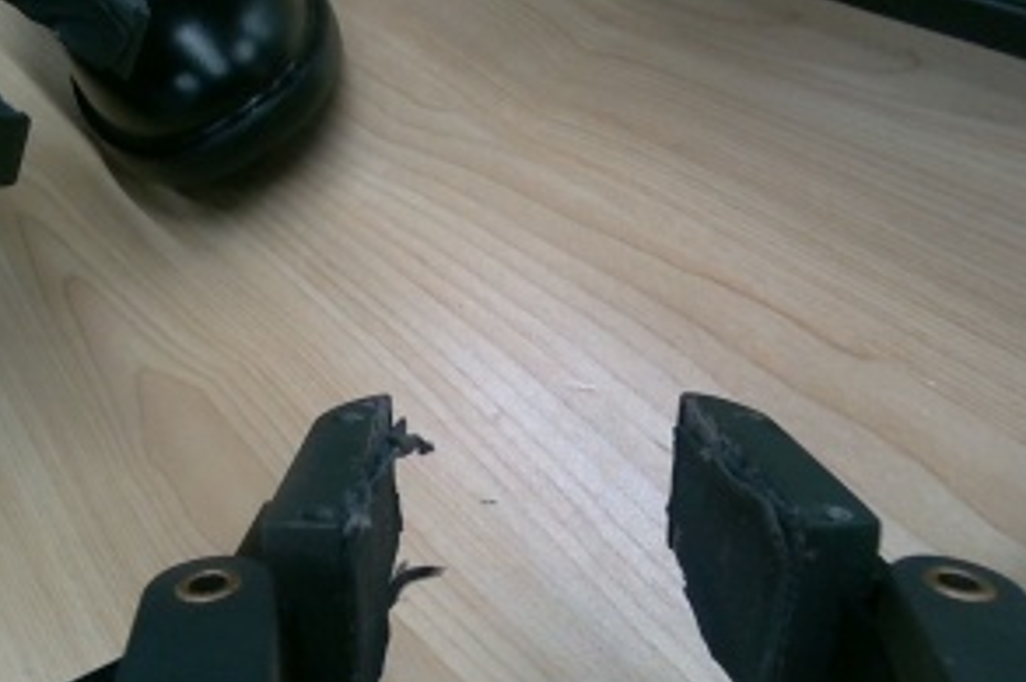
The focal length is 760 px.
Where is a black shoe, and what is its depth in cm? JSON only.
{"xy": [225, 89], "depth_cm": 22.4}
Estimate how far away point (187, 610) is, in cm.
6.5
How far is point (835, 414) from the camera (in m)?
0.17
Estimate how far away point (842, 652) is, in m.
0.07
